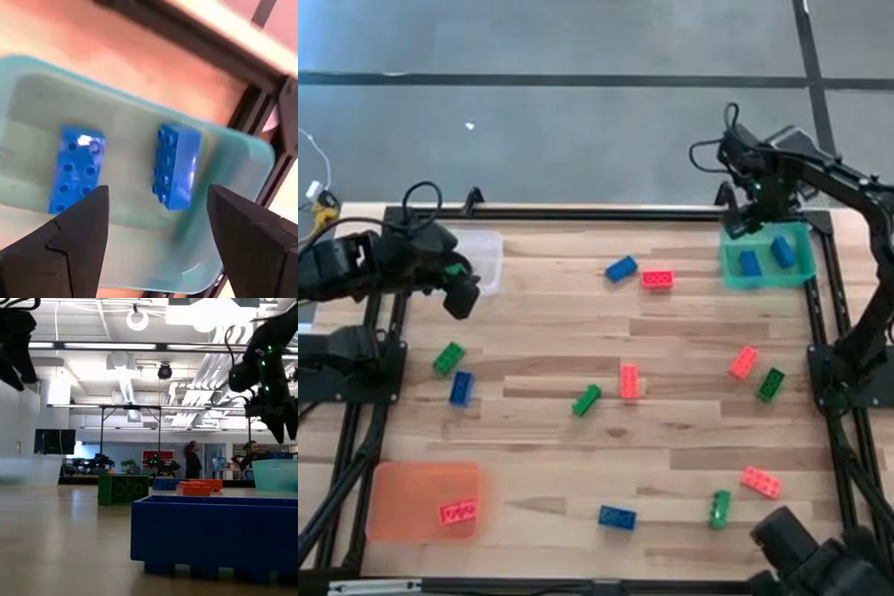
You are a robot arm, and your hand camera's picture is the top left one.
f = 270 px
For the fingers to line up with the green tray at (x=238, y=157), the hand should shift 73 millimeters to the right.
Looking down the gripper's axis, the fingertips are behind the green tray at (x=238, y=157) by 107 millimeters.
